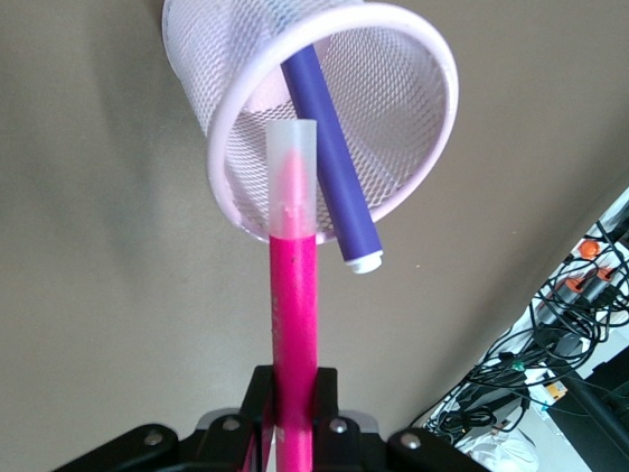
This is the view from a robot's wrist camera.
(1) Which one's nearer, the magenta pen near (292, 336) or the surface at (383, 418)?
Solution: the magenta pen near (292, 336)
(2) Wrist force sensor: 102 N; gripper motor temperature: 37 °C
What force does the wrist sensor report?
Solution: 102 N
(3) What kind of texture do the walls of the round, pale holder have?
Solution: Mesh with small holes
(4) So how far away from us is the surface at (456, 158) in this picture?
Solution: ~339 mm
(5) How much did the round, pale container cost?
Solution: The photo can't tell us what the container cost.
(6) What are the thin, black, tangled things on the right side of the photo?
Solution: Cables
